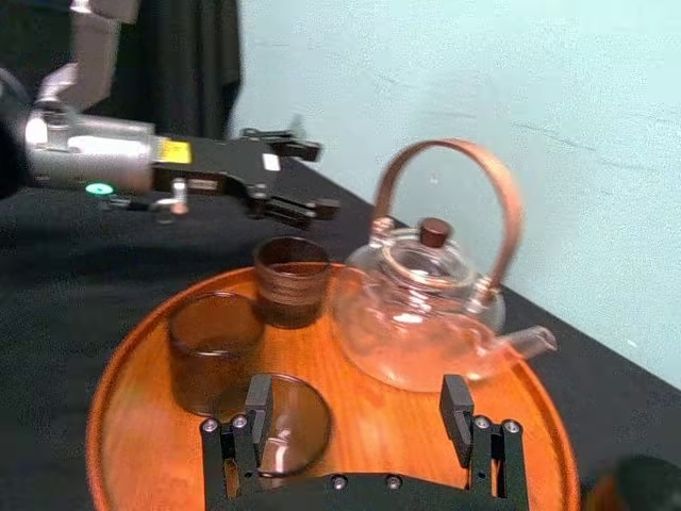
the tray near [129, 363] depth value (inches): 12.2
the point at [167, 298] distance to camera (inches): 15.5
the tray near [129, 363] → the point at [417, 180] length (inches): 17.5
